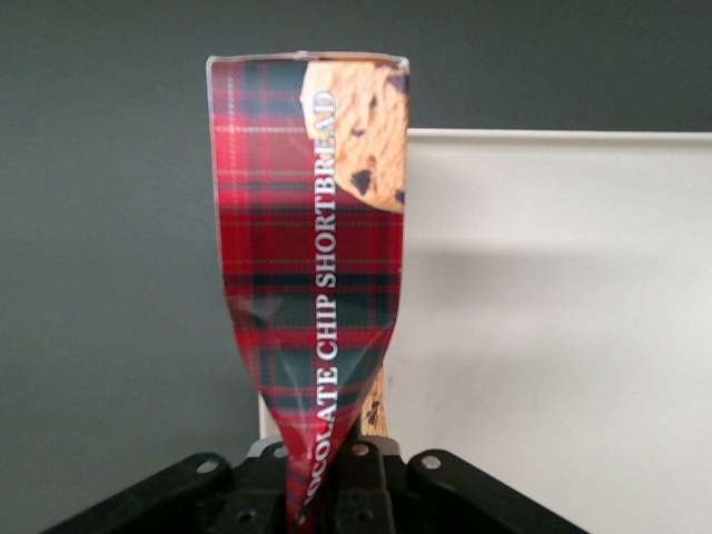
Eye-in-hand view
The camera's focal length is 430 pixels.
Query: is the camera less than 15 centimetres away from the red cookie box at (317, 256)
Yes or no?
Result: Yes
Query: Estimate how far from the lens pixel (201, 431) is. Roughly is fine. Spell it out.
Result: Twenty-four centimetres
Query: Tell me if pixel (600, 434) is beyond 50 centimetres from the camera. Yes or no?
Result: No
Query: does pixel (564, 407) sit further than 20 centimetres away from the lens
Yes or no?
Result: Yes
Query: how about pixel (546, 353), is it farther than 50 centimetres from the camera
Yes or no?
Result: No
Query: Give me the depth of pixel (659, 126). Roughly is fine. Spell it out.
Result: Twenty-two centimetres
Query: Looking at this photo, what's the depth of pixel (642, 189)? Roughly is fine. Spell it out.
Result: Twenty-three centimetres
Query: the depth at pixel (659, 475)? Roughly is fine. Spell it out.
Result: Twenty-four centimetres
